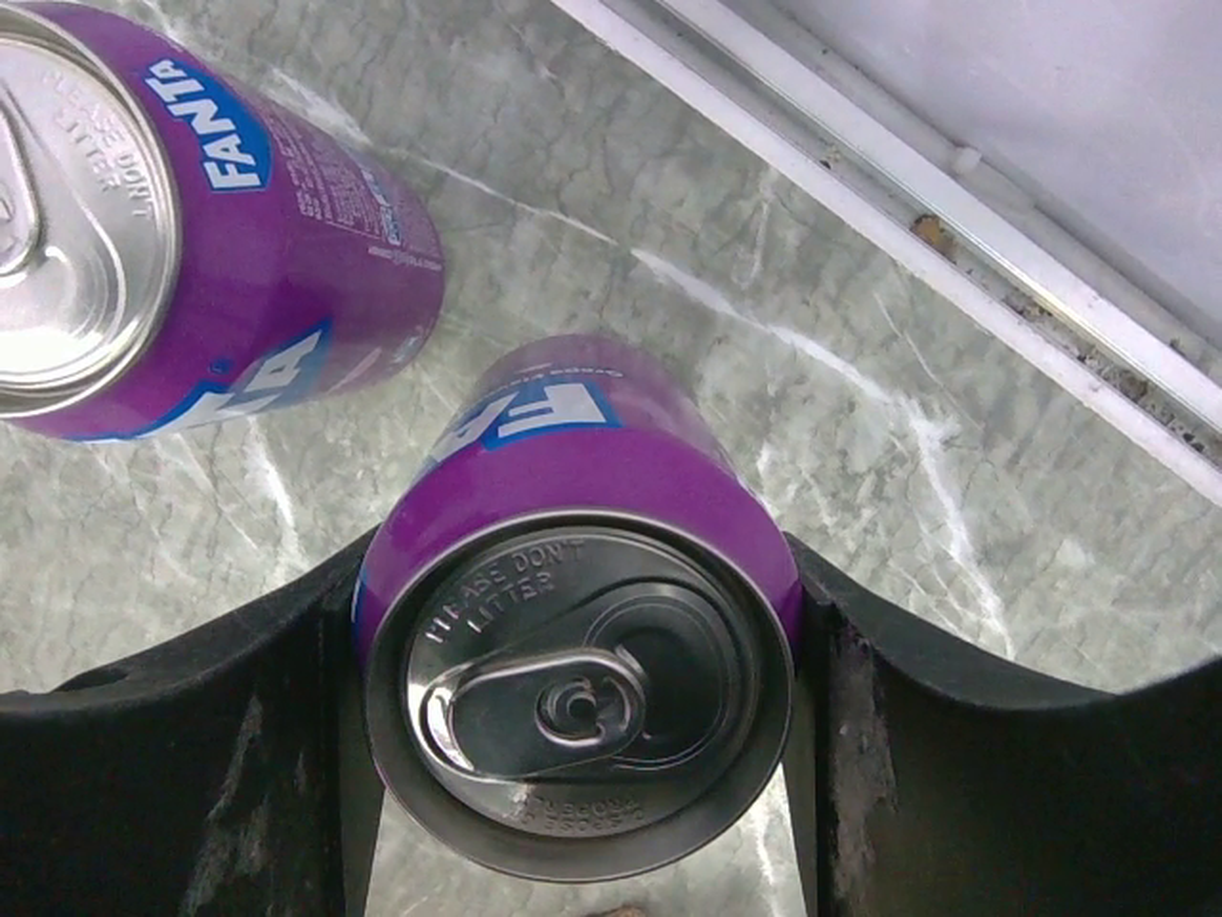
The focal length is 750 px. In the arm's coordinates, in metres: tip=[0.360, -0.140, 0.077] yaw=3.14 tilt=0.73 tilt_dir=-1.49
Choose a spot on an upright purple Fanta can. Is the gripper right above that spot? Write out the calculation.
Upright purple Fanta can: pixel (575, 575)
Going straight down, the gripper lands at: (609, 537)
Offset right in the picture ≈ 0.001 m
Offset up in the picture ≈ 0.011 m (measured in the arm's xy plane; from this camera angle, the point appears below the landing spot)
Picture right, in the arm's axes = (cos(yaw), sin(yaw)) = (cos(3.14), sin(3.14)) = (-1.000, 0.002)
Picture up, in the arm's axes = (-sin(yaw), cos(yaw)) = (-0.002, -1.000)
Move = offset right × picture right + offset up × picture up = 0.001 × (-1.000, 0.002) + 0.011 × (-0.002, -1.000) = (-0.001, -0.011) m
New position = tip + move = (0.360, -0.140) + (-0.001, -0.011) = (0.359, -0.151) m
Length of the move = √((-0.001)² + (-0.011)²) = 0.011 m
Lined up (within 0.02 m)? 0.011 < 0.02, so yes
